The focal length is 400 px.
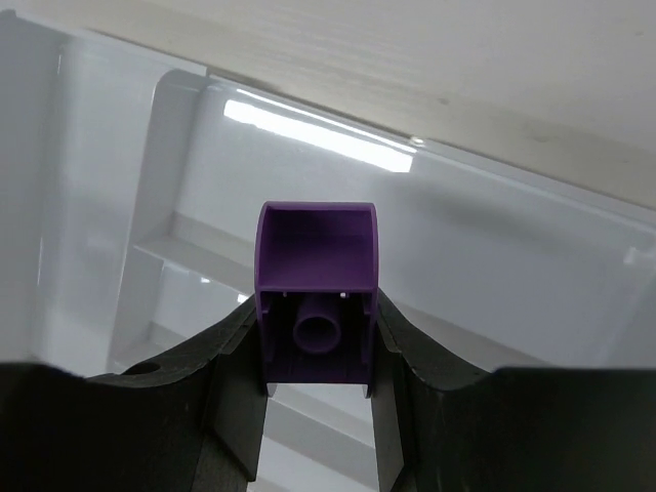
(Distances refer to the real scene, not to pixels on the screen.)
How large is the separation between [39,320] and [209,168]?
194 millimetres

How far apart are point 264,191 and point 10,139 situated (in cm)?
16.1

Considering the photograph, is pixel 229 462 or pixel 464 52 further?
pixel 464 52

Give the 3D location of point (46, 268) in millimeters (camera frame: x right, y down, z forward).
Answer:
(-213, 18, 292)

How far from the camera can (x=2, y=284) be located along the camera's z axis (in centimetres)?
27.0

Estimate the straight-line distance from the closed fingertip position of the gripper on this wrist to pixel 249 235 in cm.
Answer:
10.7

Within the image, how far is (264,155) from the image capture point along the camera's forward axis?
0.23 metres

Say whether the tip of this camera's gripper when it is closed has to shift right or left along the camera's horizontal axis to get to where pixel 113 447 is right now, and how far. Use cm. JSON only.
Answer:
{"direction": "left", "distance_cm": 2.1}

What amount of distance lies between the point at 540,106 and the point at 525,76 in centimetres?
1.6

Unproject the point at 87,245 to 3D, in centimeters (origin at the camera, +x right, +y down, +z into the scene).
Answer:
(-17.4, 0.2, 27.8)

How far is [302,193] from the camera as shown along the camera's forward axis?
228 mm

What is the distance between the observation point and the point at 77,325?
296mm

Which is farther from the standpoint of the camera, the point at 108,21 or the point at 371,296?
the point at 108,21

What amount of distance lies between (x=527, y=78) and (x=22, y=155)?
0.981ft

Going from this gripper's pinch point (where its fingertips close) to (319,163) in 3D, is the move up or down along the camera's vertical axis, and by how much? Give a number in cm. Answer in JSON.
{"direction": "up", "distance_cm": 6.3}

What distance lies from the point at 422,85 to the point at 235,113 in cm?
10.5

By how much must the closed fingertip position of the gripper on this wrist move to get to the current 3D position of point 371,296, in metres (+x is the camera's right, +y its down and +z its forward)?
(0.015, -0.005, -0.040)

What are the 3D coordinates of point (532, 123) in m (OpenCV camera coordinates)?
(0.095, -0.058, 0.195)

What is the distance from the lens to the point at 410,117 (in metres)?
0.21

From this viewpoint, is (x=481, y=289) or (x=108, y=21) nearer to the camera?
(x=481, y=289)

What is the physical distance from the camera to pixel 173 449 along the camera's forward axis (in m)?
0.06

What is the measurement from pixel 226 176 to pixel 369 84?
9.8 centimetres

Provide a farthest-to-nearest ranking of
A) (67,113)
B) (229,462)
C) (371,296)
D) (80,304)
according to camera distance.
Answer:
(80,304) → (67,113) → (371,296) → (229,462)

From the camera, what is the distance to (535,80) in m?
0.19

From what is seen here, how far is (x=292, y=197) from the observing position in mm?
230

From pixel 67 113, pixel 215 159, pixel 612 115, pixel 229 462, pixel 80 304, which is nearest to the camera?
pixel 229 462

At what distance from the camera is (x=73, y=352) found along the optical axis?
0.30m
